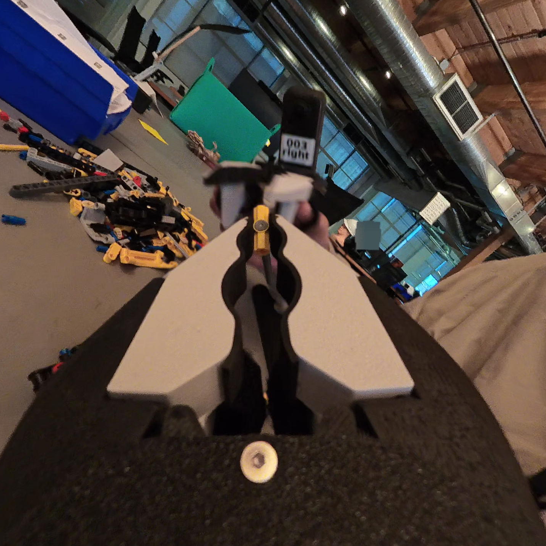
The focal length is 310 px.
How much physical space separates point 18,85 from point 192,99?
1031 millimetres

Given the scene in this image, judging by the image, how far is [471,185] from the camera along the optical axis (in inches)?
191.97

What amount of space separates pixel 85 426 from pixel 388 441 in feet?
0.184

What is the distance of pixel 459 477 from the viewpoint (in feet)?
0.181

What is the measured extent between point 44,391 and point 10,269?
0.190 m

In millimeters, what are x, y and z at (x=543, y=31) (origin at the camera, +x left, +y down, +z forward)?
(-2448, -2205, 2665)

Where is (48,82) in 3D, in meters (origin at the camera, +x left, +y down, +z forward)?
(0.272, -0.233, 0.347)

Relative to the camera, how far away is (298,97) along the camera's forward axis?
304mm

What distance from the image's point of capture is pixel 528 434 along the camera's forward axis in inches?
12.36

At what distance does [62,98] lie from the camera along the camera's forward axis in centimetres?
35.9

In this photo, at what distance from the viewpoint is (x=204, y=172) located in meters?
0.962

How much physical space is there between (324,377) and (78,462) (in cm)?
4.8

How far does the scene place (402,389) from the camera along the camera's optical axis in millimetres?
68

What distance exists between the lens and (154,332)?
0.255ft

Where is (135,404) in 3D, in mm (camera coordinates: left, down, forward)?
(28, 26, 64)

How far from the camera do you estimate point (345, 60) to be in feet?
14.876

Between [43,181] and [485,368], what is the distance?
51.8 centimetres

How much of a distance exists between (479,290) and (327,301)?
434 mm
